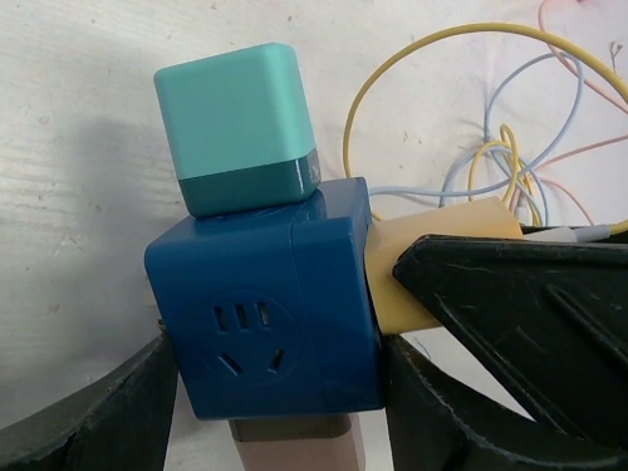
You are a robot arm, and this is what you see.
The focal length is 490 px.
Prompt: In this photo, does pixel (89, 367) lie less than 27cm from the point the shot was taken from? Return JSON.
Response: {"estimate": true}

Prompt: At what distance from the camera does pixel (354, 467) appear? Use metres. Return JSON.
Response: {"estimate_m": 0.158}

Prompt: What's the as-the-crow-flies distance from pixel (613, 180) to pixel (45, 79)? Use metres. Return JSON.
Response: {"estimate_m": 0.568}

